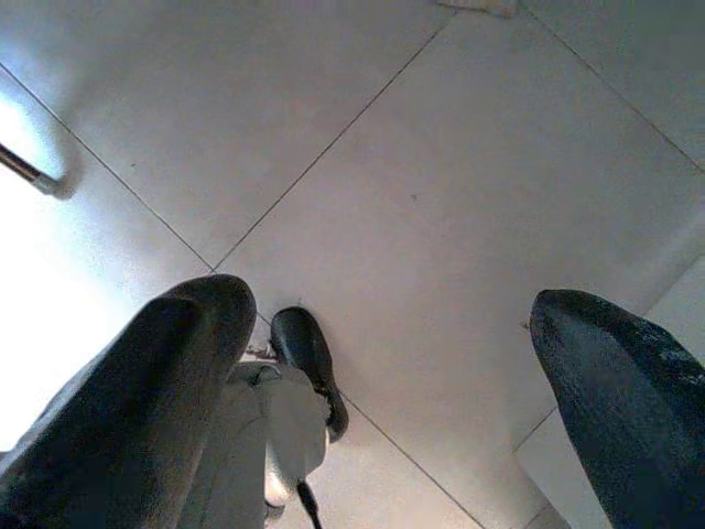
Depth to the point at (413, 456), please. Answer in centimeters. Leave out the unit. 61.8
Estimate how far from the lens the point at (258, 236) is. Answer in centimeters. Leave out the unit. 61.2
So which is further, the point at (658, 420) or the point at (18, 348)? point at (18, 348)
How far is the point at (682, 172) from me, looking through this camera (centimeters)? Leave out the unit. 59.6
distance from the point at (413, 456) to the point at (258, 236) (centimeters)? Leave out the unit. 37.3
